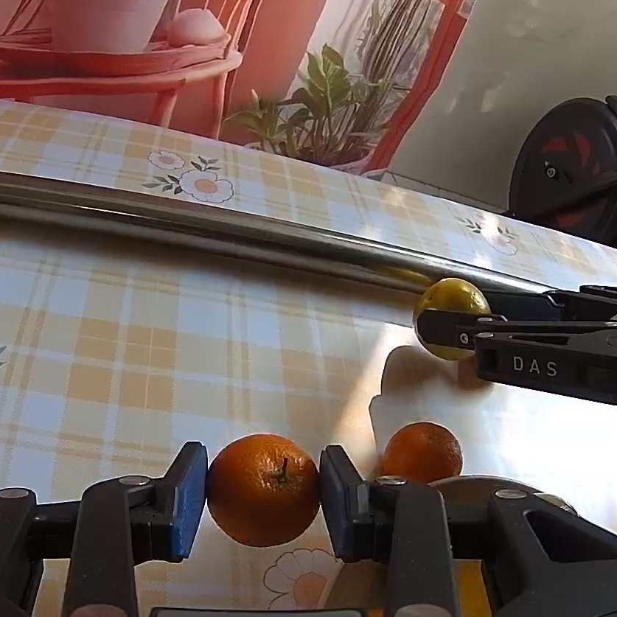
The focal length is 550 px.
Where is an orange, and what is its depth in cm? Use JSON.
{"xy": [264, 489], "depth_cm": 12.9}
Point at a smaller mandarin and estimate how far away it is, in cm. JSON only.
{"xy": [422, 452], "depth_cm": 24.1}
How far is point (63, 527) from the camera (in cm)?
9.1
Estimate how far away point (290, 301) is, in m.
0.321
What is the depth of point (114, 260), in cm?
30.1
